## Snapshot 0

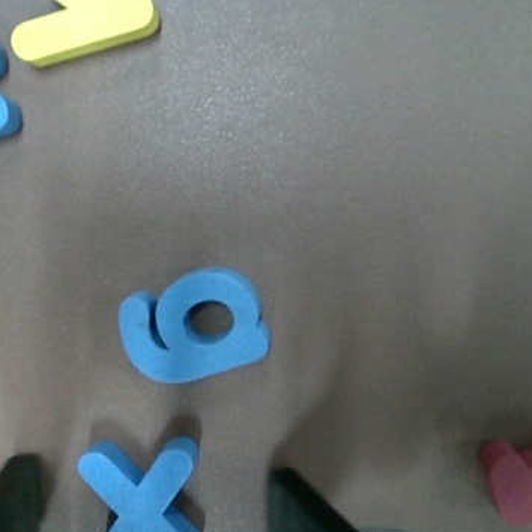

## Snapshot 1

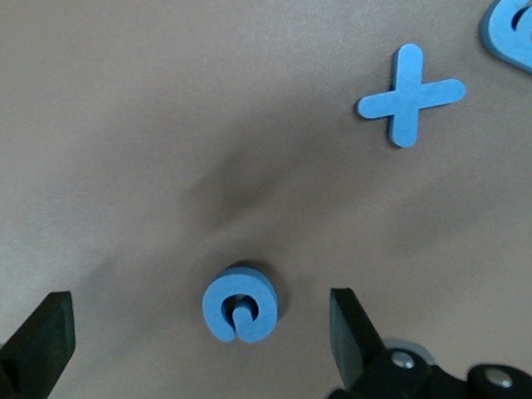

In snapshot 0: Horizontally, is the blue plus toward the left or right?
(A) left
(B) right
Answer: (A) left
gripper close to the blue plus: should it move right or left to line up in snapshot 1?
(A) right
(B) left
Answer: (A) right
